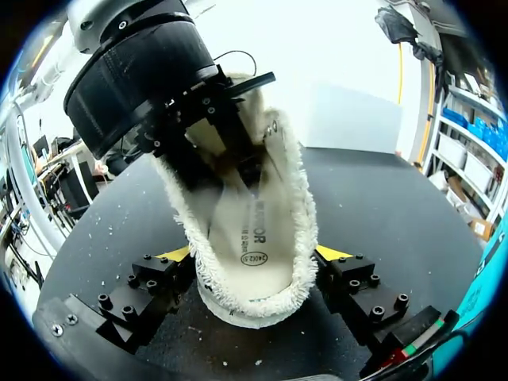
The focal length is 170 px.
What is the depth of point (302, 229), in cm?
9.4
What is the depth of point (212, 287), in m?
0.075
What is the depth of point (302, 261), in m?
0.084
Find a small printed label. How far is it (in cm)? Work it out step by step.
Pixel: (255, 258)
Endpoints: (240, 258), (267, 258)
Apparent size = 267 - 240 = 27 px
Real size ≈ 1.7 cm
Distance = focal length * real size / apparent size = 170 * 1.7 / 27 = 10.7 cm
